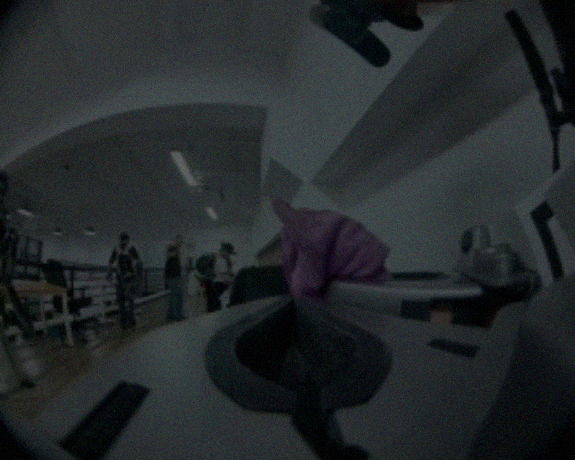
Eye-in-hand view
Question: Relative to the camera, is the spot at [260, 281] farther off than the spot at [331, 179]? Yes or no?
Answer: No.

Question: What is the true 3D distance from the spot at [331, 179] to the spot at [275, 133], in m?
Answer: 0.403 m.

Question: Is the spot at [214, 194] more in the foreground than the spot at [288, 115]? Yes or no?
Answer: No.

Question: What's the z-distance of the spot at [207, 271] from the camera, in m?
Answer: 2.293 m.

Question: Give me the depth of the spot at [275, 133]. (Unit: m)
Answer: 0.746 m.

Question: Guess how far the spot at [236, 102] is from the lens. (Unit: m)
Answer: 0.810 m.

